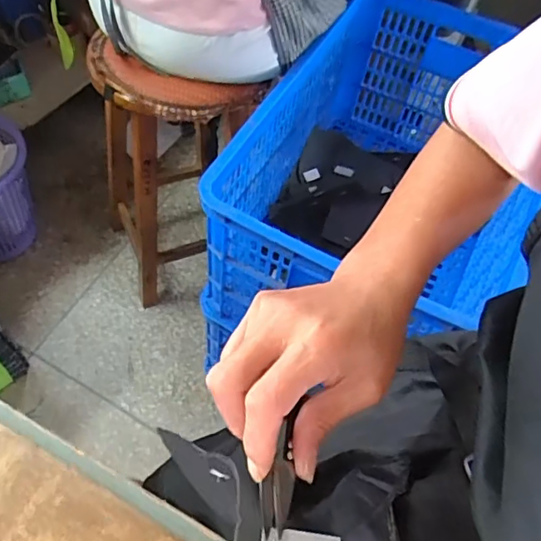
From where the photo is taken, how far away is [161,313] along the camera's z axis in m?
1.327

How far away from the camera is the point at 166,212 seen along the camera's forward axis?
1.506m

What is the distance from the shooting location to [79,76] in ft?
4.571

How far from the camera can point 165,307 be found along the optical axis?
1.339 metres

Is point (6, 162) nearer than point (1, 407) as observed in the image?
No

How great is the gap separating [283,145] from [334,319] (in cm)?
75.9

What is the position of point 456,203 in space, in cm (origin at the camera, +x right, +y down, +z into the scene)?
(11.7, -4.2, 35.6)

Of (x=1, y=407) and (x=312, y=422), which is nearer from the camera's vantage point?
(x=312, y=422)

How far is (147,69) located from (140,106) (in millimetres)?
62

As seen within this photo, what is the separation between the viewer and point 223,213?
2.297 feet

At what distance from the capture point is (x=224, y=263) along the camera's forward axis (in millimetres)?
821

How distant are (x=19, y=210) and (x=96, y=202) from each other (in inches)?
9.93

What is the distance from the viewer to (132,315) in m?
1.329

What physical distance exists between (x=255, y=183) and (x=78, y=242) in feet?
2.386

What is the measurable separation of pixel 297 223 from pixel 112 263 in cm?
57.3

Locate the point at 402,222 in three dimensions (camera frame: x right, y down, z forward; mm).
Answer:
(79, -29, 336)

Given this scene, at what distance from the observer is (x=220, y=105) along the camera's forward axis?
0.849 metres

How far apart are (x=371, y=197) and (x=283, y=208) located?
0.569 feet

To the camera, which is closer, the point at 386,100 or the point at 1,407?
the point at 1,407

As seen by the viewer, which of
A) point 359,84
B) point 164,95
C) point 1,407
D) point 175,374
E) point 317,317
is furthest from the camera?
point 175,374

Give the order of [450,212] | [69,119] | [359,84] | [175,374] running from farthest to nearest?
1. [69,119]
2. [175,374]
3. [359,84]
4. [450,212]

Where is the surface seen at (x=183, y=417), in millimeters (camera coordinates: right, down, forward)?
(-196, 328, 1211)

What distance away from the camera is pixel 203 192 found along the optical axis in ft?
2.353
